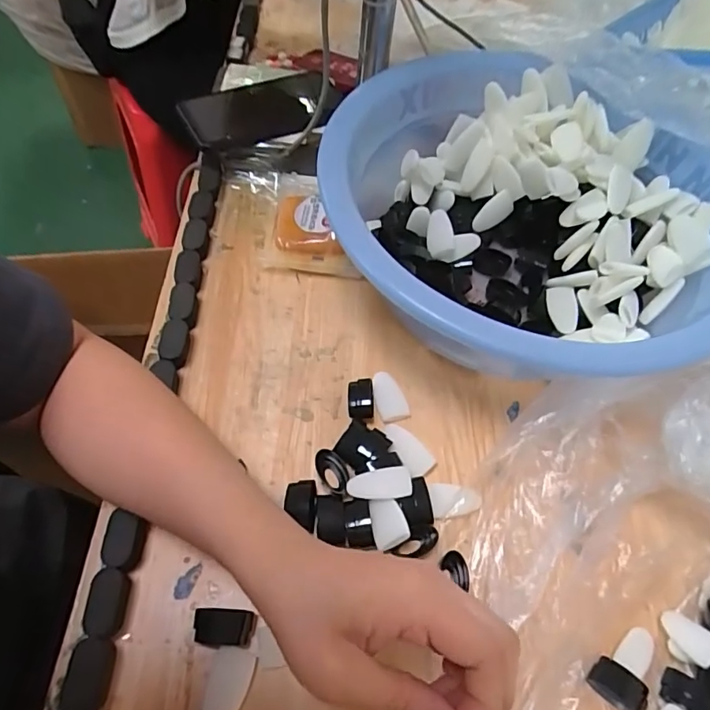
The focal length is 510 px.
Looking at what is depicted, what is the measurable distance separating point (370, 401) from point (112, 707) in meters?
0.246

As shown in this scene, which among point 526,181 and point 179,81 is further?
point 179,81

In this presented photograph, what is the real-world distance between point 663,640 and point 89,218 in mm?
1891

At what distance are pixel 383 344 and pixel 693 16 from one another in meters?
0.587

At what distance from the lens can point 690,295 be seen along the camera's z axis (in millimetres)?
408

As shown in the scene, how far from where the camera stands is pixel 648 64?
1.525 feet

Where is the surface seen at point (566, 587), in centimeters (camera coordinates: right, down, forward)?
(13.9, 15.4, 32.4)

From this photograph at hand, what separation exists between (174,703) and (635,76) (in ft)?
1.960

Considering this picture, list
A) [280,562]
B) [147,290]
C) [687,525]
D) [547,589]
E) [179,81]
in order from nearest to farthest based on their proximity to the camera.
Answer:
[280,562] < [547,589] < [687,525] < [179,81] < [147,290]

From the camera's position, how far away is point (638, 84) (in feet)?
1.511

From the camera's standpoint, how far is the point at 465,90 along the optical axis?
49.8cm

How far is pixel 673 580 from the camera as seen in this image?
0.331m

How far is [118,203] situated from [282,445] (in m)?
1.607

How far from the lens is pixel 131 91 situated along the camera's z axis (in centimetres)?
85.6

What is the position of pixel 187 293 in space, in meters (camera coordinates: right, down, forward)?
(-0.139, -0.051, 0.431)

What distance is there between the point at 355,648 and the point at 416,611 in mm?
30

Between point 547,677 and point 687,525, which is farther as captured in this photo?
point 687,525

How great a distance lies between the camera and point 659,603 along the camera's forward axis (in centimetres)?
33.1

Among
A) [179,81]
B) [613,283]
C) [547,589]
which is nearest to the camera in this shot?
[547,589]

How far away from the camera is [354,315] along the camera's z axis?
0.452 meters

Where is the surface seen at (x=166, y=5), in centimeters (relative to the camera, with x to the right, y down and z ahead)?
(-25.7, -47.7, 73.2)

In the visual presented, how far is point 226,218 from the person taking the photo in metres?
0.513

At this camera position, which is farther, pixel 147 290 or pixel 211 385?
pixel 147 290
